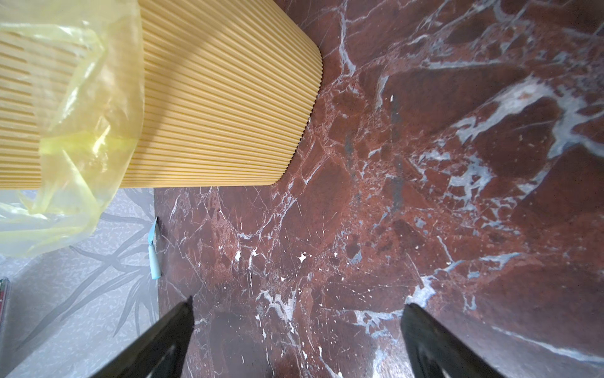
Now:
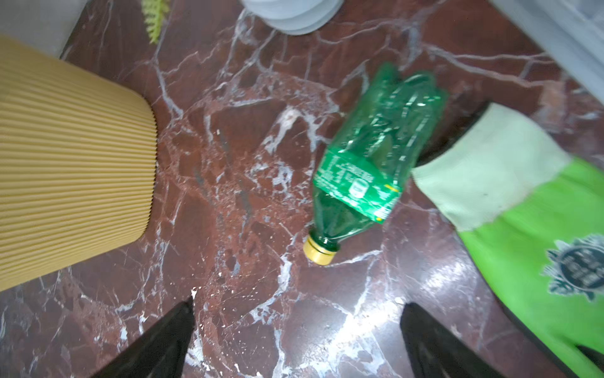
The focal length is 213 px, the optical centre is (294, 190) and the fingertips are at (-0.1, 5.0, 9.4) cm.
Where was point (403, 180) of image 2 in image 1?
out of view
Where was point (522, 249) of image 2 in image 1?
out of view
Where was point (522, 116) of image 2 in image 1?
out of view
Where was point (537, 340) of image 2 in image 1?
out of view
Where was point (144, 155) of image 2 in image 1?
[302, 107]
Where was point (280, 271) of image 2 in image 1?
[413, 292]
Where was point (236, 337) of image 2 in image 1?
[330, 323]
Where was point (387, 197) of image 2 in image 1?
out of view
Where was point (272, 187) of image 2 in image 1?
[446, 187]
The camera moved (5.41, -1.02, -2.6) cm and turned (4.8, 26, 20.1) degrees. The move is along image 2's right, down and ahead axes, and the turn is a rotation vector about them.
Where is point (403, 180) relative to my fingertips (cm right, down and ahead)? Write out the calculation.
Match in image 1: out of view, so can't triangulate
Depth ≈ 16.2 cm
Right of the camera = (x − centre x) × depth / focal length = (403 − 294) × 16.2 / 213 = 8.3 cm
Down from the camera = (y − centre y) × depth / focal length = (180 − 190) × 16.2 / 213 = -0.8 cm
Offset = (right, down, depth) − fingertips = (8.3, -0.8, 16.2) − (-0.1, 5.0, 9.4) = (8.4, -5.8, 6.8) cm
Is that point where the fingertips would close? no
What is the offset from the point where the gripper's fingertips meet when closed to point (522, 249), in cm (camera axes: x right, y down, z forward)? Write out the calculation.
Match in image 1: out of view, so can't triangulate
Depth ≈ 15.7 cm
Right of the camera ≈ 16.9 cm
Down from the camera ≈ 4.0 cm
Offset = (right, down, depth) − fingertips = (16.9, 4.0, 15.7) − (-0.1, 5.0, 9.4) = (17.0, -1.0, 6.3) cm
Is that point where the fingertips would close? no
